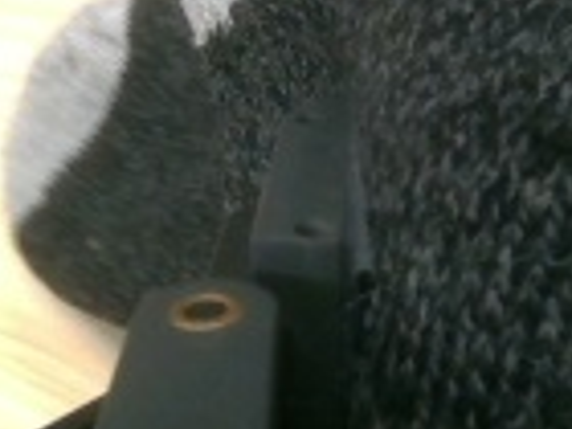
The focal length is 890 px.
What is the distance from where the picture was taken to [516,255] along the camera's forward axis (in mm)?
71

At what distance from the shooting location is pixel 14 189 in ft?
0.819

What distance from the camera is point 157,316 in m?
0.073

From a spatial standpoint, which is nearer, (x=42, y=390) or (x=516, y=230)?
(x=516, y=230)

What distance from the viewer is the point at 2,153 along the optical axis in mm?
258

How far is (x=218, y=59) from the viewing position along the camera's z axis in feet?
0.437

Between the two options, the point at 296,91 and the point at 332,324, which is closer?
the point at 332,324

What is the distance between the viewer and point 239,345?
0.068 meters

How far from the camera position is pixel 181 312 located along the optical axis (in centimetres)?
7.3

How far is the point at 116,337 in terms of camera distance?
0.752 ft

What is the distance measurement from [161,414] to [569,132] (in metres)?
0.039

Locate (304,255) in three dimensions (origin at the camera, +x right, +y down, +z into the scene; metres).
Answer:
(0.002, 0.003, 0.075)

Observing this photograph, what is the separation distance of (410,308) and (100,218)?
168 mm

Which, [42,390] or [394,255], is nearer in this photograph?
[394,255]

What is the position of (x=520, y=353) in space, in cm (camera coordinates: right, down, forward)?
(1.8, 1.1, 6.9)

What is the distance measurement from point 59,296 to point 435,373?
17.6 cm

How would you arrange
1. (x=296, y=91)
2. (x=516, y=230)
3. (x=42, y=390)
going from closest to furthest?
(x=516, y=230)
(x=296, y=91)
(x=42, y=390)

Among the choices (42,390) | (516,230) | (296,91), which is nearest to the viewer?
(516,230)

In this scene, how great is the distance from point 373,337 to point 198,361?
0.016 metres

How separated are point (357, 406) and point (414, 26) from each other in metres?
0.036

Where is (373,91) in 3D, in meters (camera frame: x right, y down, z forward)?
(0.009, -0.012, 0.087)

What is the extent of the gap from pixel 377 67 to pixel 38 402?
0.550 ft

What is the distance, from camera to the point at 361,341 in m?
0.075
